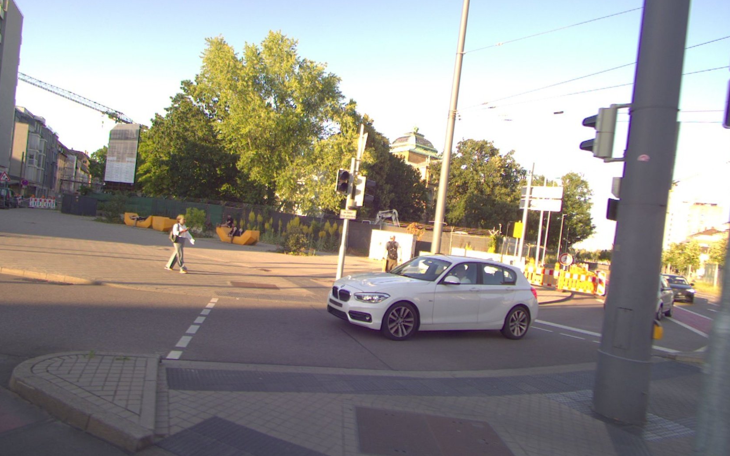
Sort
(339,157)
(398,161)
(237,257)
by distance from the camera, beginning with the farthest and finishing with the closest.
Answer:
(398,161) > (339,157) > (237,257)

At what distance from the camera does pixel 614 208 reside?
194 inches

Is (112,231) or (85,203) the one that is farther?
(85,203)

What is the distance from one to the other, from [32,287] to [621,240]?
384 inches

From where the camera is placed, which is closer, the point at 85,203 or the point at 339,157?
the point at 85,203

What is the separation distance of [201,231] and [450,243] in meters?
19.3

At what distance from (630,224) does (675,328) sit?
39.0ft

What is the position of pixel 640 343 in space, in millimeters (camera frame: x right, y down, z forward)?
(2787, 1130, 4508)

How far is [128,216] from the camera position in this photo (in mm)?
32157

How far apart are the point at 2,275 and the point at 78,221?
28.2 metres

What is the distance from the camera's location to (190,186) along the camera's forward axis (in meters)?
49.0

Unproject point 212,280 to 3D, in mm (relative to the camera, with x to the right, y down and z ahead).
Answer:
(-4295, 1403, 11953)

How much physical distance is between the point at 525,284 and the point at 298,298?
5.34 m

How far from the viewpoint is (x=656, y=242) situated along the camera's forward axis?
14.9 ft

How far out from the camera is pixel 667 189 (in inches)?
180

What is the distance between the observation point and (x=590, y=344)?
897 centimetres

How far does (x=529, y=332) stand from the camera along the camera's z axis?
8410 mm

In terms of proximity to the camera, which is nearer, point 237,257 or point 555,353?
point 555,353

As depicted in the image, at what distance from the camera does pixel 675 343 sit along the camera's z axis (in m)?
10.6

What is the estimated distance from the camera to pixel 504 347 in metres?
7.61

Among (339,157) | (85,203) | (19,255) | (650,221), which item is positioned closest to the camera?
(650,221)

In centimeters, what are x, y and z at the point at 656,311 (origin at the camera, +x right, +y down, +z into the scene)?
(295, 82, 452)

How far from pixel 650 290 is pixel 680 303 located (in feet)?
83.5
